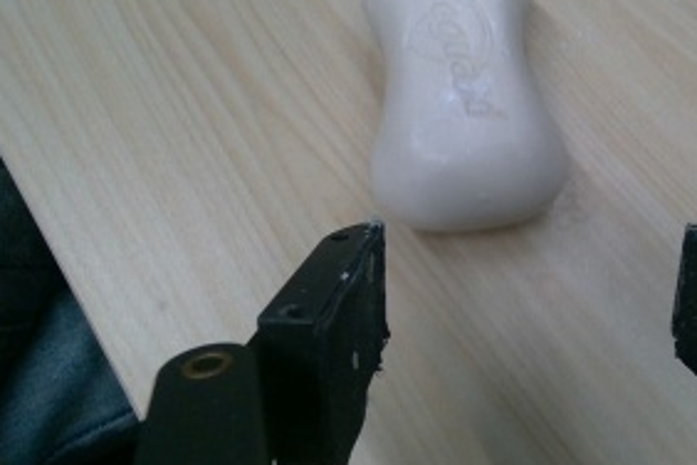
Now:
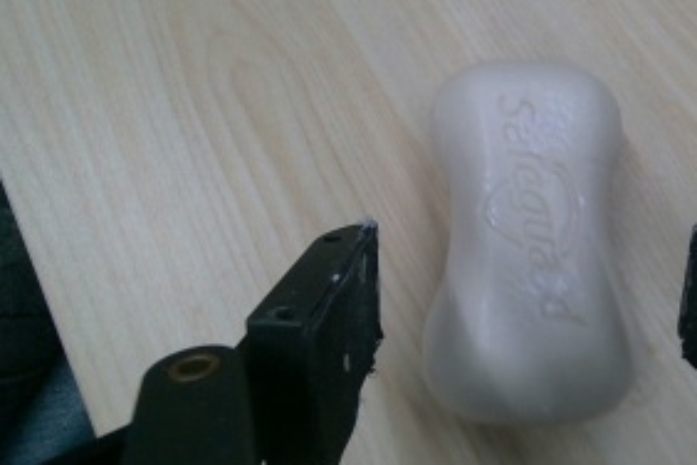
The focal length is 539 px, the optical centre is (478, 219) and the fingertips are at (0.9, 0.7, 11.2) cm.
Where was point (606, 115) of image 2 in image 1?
out of view
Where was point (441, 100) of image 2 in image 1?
out of view
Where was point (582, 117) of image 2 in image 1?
out of view
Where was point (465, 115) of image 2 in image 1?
out of view
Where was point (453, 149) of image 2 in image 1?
[378, 7]
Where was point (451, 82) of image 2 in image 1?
out of view
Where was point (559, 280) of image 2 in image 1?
[480, 85]
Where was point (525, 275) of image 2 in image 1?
[449, 84]
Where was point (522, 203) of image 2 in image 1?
[441, 31]
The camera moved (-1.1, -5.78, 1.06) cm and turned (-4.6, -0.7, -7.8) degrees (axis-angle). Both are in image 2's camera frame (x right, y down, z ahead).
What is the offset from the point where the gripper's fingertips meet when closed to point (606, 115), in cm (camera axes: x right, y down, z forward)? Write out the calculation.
Match in image 1: out of view, so can't triangulate
Depth by eye: about 13.9 cm
Right of the camera = (x - centre x) * depth / focal length = (606 - 478) * 13.9 / 539 = 3.3 cm
Down from the camera = (y - centre y) * depth / focal length = (115 - 219) * 13.9 / 539 = -2.7 cm
Offset = (right, down, depth) - fingertips = (3.3, -2.7, 13.9) - (0.9, 0.7, 11.2) = (2.4, -3.4, 2.7) cm
Between the fingers? no
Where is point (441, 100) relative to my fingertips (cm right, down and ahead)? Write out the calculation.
Match in image 1: out of view, so can't triangulate
Depth by eye: about 14.2 cm
Right of the camera = (x - centre x) * depth / focal length = (441 - 478) * 14.2 / 539 = -1.0 cm
Down from the camera = (y - centre y) * depth / focal length = (100 - 219) * 14.2 / 539 = -3.1 cm
Offset = (right, down, depth) - fingertips = (-1.0, -3.1, 14.2) - (0.9, 0.7, 11.2) = (-1.9, -3.8, 3.0) cm
Between the fingers? no
